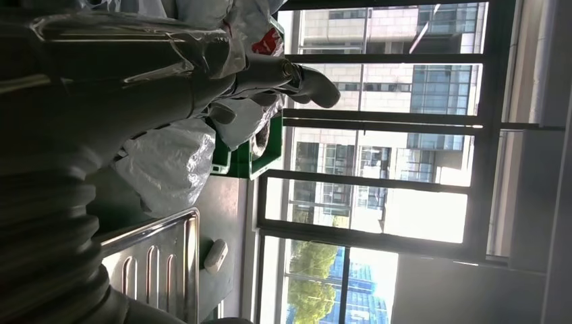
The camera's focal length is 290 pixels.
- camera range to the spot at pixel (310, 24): 2.33 m.
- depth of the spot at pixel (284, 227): 2.38 m.
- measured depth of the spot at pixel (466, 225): 2.05 m.
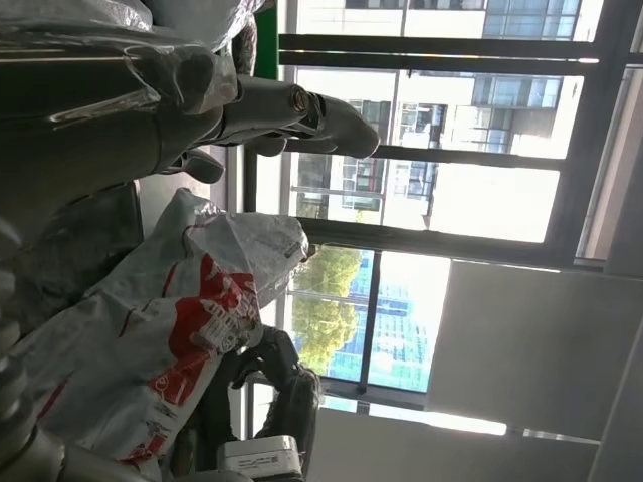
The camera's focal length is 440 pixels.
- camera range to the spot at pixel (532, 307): 2.23 m.
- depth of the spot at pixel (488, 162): 2.13 m.
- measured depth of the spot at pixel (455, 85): 2.10 m.
